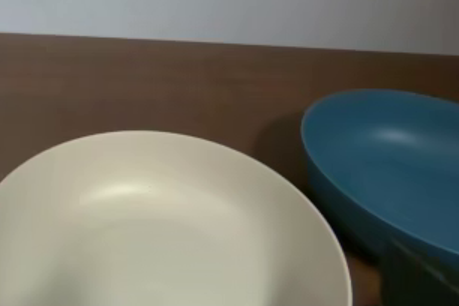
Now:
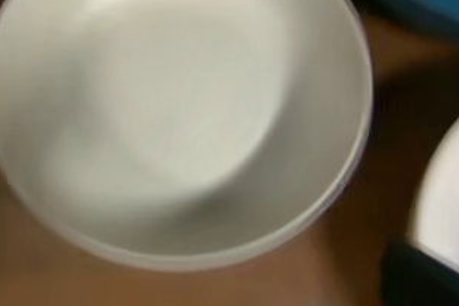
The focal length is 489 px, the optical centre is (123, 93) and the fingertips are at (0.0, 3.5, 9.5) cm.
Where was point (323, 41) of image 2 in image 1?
[305, 253]
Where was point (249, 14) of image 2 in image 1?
[233, 230]
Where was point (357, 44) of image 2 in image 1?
[339, 257]
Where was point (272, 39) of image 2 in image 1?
[254, 254]
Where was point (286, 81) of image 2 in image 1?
[268, 294]
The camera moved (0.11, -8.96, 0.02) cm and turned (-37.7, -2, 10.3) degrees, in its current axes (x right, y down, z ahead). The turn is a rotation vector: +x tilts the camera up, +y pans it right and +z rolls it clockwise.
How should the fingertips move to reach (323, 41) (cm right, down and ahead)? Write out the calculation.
Match in image 1: (305, 253)
Lens distortion: small
With the camera's turn undone = (305, 253) rotated by (37.7, 2, -10.3) degrees = (327, -119)
Disparity in y = -119 - 41 = -160 px
Pixels from centre = -119 - 93 = -212 px
Depth = (focal length · move down - pixels from centre · move ahead) / disparity = (489 · (-8.96) - (-212) · 0.02) / (-160) = (-4381.44 - (-4.24)) / (-160) = -4377.2 / (-160) = 27.4 cm
Right of the camera = (x - centre x) · depth / focal length = (323 - 123) · 27.4 / 489 = 11.2 cm
Down from the camera = (y - centre y) · depth / focal length = (41 - 93) · 27.4 / 489 = -2.9 cm
From the fingertips = (right, down, depth) - fingertips = (11.2, -2.9, 27.4) - (0.0, 3.5, 9.5) = (11.2, -6.4, 17.9) cm
Between the fingers? no
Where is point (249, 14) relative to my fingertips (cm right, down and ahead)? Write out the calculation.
Match in image 1: (233, 230)
Lens distortion: small
With the camera's turn undone = (233, 230) rotated by (37.7, 2, -10.3) degrees = (251, -130)
Disparity in y = -130 - 14 = -144 px
Pixels from centre = -130 - 93 = -223 px
Depth = (focal length · move down - pixels from centre · move ahead) / disparity = (489 · (-8.96) - (-223) · 0.02) / (-144) = (-4381.44 - (-4.46)) / (-144) = -4376.98 / (-144) = 30.4 cm
Right of the camera = (x - centre x) · depth / focal length = (249 - 123) · 30.4 / 489 = 7.8 cm
Down from the camera = (y - centre y) · depth / focal length = (14 - 93) · 30.4 / 489 = -4.9 cm
From the fingertips = (right, down, depth) - fingertips = (7.8, -4.9, 30.4) - (0.0, 3.5, 9.5) = (7.8, -8.4, 20.9) cm
Between the fingers? no
